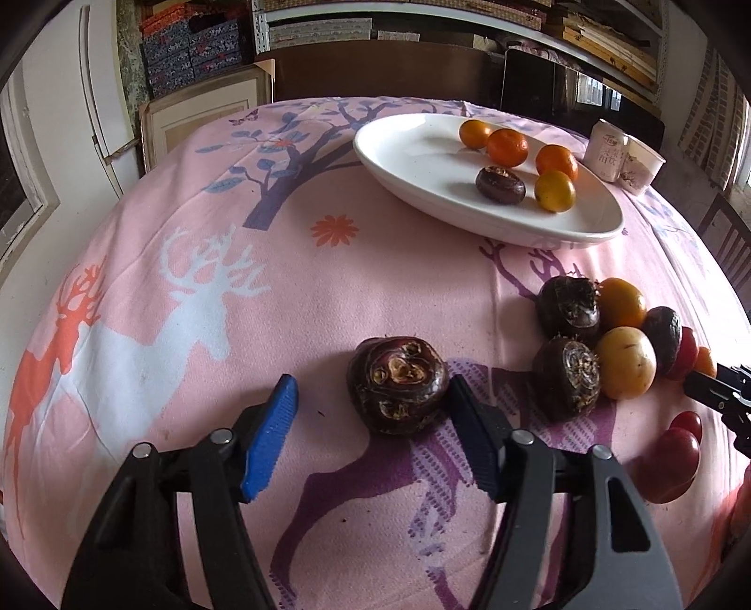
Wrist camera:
With the gripper opened to 2.1 inches, will the dark fruit at x=397, y=377 fit between the fingers?
Yes.
Could you work out the distance between the white plate at x=416, y=155 and the yellow fruit at x=554, y=187? Measure in inches. Roughly is fine. Just the number.
5
